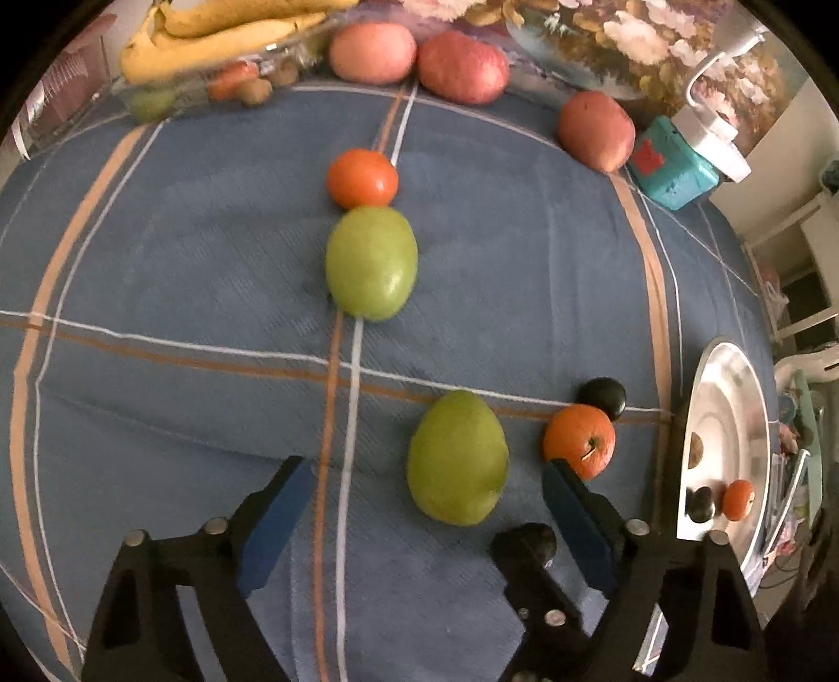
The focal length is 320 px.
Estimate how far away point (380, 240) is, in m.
0.117
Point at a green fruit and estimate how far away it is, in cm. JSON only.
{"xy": [459, 458], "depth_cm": 10.9}
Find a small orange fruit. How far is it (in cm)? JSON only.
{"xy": [581, 432], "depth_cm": 13.0}
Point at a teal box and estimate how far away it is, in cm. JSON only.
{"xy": [668, 171], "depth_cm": 21.2}
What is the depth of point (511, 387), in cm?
15.3
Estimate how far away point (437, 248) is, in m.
0.160
